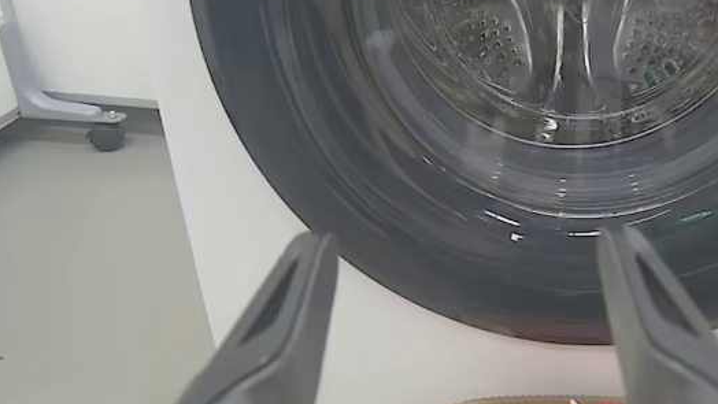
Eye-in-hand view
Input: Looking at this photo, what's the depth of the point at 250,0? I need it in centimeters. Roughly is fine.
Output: 44 cm
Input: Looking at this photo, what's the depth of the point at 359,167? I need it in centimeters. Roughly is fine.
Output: 47 cm
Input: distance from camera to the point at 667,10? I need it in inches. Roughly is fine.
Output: 16 in
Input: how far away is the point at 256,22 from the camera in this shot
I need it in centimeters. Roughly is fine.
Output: 44 cm
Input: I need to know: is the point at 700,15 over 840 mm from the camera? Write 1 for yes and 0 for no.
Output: 0
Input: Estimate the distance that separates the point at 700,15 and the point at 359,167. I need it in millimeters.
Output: 253 mm
